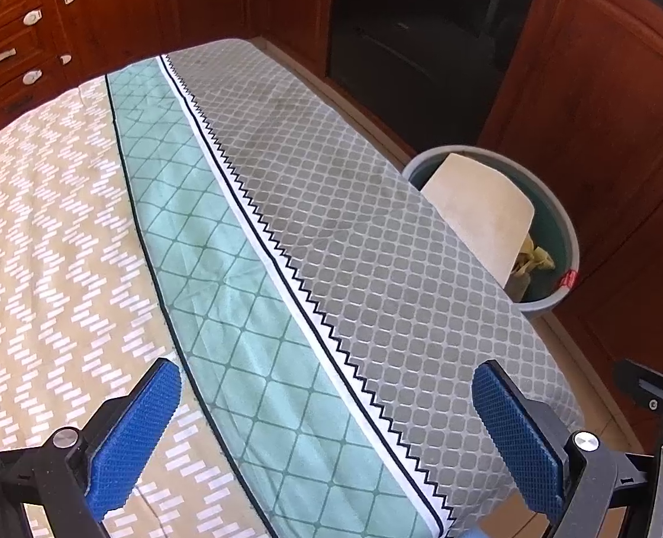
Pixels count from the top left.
Am I right that the surface at (95, 407) is closer to the camera than the surface at (596, 87), or not? Yes or no? -> yes
Am I right that the surface at (211, 26) is closer to the camera than the surface at (441, 469), or not? Yes or no? -> no
Am I right that the surface at (430, 392) is closer to the camera than the surface at (308, 285), or not? Yes or no? -> yes
Please tell me the depth of the surface at (363, 475) as seen from the camera. In cm, please. Roughly is fine. Say it as you would aloud. -> eighteen centimetres
How far from the surface at (430, 392) is the surface at (441, 469)? In cm, please. Roughly is fine. Say it as you would aloud. -> five centimetres
